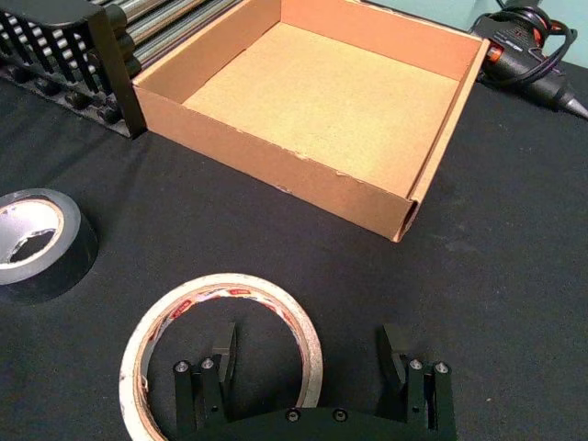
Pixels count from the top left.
est. distance the spot at [437, 183] to the spot at [461, 231] (cm) ... 4
the white tape at [231, 284] z-depth (cm) ... 19
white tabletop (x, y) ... White tabletop not found.
